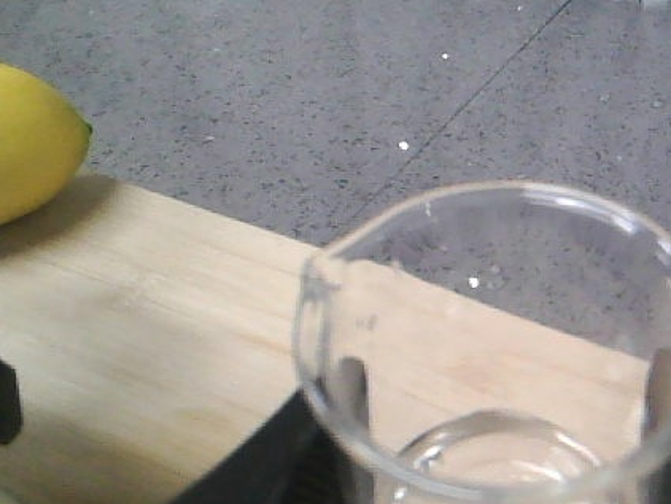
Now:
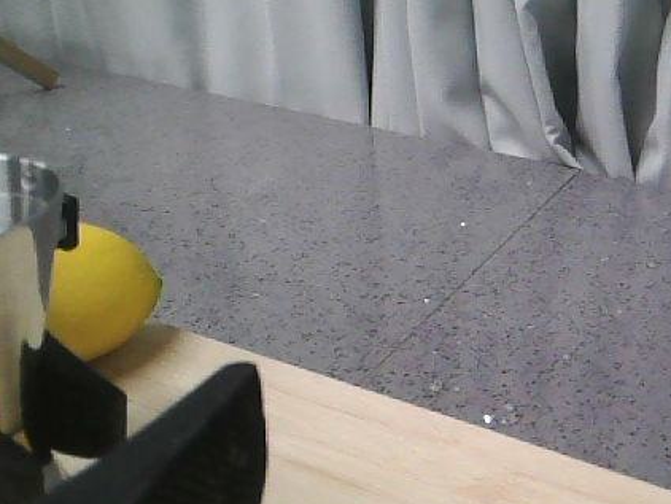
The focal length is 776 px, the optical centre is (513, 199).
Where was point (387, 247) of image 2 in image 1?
[359, 82]
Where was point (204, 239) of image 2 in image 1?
[149, 71]
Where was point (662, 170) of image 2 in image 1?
out of view
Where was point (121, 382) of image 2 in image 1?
[53, 244]
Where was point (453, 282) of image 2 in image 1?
[434, 124]
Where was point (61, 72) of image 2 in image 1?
out of view
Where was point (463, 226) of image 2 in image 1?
[445, 58]
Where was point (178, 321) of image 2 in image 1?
[121, 169]
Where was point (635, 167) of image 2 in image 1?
out of view
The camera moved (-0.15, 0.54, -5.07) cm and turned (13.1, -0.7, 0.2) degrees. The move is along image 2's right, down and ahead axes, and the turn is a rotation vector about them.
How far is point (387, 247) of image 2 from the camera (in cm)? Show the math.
Match in image 1: (359, 82)
Lens distortion: small
With the camera's turn undone = (359, 82) rotated by (-13.1, 0.7, -0.2) degrees = (370, 261)
Shift in x = 370 - 387 = -17 px
Pixels from centre = 370 - 513 = -143 px
Depth = (focal length * move right - pixels from centre * move ahead) / shift = (776 * (-0.15) - (-143) * (-5.07)) / (-17) = (-116.4 - 725.01) / (-17) = -841.41 / (-17) = 49.5 cm
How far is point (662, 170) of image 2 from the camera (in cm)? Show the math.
Match in image 1: out of view, so can't triangulate
Estimated depth ≈ 58.5 cm
